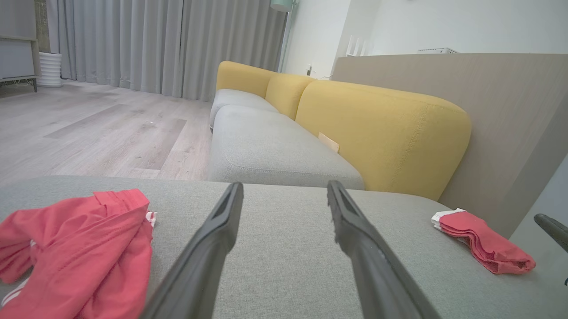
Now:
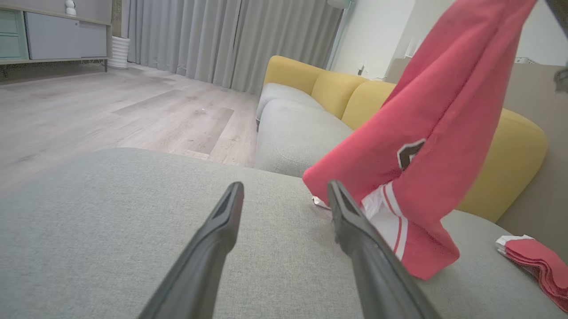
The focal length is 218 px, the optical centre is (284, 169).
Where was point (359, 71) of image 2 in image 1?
[308, 72]
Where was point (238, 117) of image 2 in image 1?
[191, 127]
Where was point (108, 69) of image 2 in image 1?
[38, 89]
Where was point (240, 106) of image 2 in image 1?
[193, 115]
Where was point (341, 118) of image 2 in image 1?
[294, 118]
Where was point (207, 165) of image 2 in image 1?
[140, 184]
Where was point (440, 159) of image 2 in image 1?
moved
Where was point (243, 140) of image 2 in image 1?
[198, 151]
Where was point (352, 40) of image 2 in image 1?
[298, 42]
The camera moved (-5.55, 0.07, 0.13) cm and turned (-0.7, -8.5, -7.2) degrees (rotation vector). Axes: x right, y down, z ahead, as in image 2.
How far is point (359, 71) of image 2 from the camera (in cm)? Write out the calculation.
Match in image 1: (308, 72)
Lens distortion: small
Without the rotation = (308, 72) rotated by (0.7, 8.5, 7.2) degrees = (354, 72)
Parallax in x = 354 - 359 = -5 px, too small to triangulate
Depth by eye: about 227.1 cm
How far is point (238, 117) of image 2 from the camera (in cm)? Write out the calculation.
Match in image 1: (191, 127)
Lens distortion: small
Without the rotation = (191, 127) rotated by (0.7, 8.5, 7.2) degrees = (233, 117)
Parallax in x = 233 - 238 = -5 px, too small to triangulate
Depth by eye: about 215.0 cm
